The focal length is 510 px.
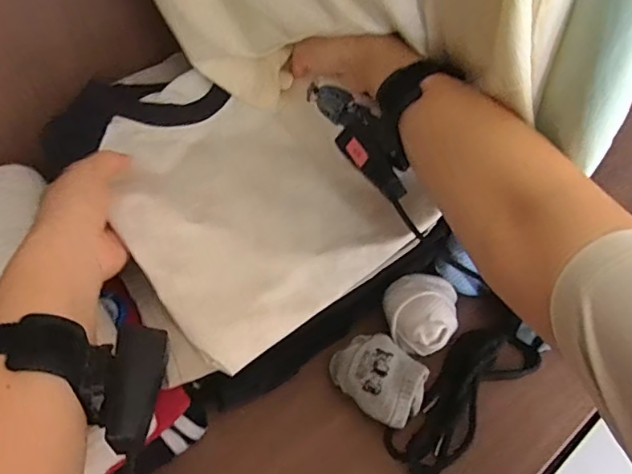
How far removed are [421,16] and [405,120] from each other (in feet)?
0.220

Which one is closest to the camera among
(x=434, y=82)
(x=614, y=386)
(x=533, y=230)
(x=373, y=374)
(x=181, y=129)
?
(x=614, y=386)

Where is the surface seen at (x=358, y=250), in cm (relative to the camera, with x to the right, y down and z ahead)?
(3.4, 1.2, 41.7)

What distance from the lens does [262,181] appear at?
47.2 cm

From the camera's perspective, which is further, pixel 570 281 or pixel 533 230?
pixel 533 230

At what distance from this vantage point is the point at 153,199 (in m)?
0.409

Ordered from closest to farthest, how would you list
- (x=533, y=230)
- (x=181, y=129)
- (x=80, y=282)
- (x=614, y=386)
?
(x=614, y=386), (x=533, y=230), (x=80, y=282), (x=181, y=129)

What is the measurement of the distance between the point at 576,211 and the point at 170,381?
284 millimetres

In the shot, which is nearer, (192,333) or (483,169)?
(483,169)

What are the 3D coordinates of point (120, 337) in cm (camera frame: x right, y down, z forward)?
(-11.6, 6.0, 29.7)

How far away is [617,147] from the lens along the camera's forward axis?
36.8 cm

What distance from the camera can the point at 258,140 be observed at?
0.499m

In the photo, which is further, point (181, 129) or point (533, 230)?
point (181, 129)

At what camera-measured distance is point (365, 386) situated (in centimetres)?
39.4

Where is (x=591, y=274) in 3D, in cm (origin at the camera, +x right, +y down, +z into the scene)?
(13.2, 1.8, 24.8)

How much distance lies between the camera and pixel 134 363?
293mm

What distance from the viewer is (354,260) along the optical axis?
0.415 m

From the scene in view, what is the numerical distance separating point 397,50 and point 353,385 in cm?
26.2

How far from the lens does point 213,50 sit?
0.467 m

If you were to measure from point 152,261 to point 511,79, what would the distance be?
277 mm

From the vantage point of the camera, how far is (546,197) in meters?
0.284

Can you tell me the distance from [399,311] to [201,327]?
172 millimetres

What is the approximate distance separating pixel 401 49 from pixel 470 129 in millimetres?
112
